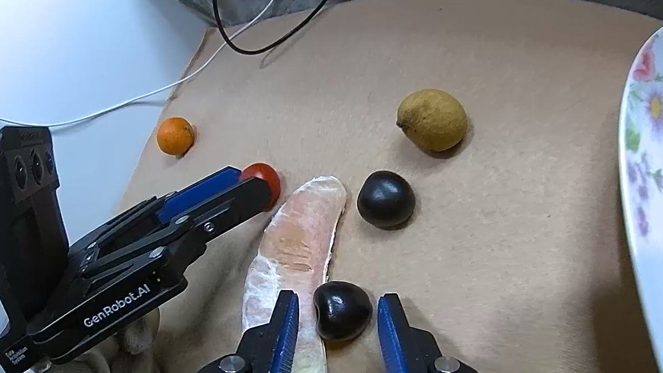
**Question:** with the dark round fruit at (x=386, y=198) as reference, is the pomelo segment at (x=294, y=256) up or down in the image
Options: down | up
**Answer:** down

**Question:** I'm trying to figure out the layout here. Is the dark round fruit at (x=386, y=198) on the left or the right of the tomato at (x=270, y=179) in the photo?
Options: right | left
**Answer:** right

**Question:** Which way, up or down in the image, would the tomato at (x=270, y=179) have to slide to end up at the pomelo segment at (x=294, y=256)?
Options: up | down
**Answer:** down

